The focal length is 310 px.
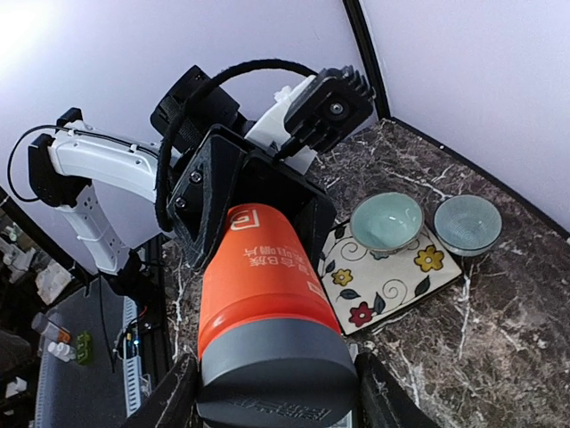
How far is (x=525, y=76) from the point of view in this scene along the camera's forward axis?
12.85 inches

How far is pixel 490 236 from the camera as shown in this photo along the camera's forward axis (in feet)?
1.256

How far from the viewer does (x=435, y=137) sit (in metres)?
0.659

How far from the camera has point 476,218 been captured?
423mm

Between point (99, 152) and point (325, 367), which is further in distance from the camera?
point (99, 152)

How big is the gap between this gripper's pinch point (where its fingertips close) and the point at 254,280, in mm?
32

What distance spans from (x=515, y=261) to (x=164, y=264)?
2.426 ft

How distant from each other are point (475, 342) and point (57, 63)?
0.920m

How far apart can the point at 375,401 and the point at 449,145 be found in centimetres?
70.4

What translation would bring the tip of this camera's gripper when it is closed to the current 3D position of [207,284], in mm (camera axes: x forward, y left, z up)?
(24, 28, 24)

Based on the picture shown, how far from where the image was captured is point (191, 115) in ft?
0.804

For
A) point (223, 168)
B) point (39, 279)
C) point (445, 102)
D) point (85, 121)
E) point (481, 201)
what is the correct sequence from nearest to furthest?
point (223, 168)
point (481, 201)
point (445, 102)
point (85, 121)
point (39, 279)

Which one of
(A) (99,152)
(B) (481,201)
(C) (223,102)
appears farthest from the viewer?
(B) (481,201)

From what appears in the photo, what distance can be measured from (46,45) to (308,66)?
24.60 inches

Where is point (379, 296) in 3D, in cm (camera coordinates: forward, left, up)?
(44.0, -15.8, -12.5)

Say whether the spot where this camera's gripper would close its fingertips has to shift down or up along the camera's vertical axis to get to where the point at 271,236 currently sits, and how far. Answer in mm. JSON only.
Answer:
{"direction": "up", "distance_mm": 42}

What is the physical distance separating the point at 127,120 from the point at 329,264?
541 mm

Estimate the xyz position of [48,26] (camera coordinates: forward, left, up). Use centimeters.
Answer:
(43.7, 48.7, 40.1)

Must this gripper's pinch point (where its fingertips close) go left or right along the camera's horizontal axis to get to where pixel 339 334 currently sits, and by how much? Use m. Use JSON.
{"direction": "right", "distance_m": 0.019}

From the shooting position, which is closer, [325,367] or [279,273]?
[325,367]

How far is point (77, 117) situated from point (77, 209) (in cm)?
14.4

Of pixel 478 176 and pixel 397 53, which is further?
pixel 397 53

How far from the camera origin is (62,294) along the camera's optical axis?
0.817m

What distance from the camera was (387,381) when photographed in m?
0.072

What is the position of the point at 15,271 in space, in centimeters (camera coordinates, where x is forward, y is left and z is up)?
(102.8, 119.9, -26.0)

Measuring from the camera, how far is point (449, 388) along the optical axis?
30.9cm

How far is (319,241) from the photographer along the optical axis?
183 mm
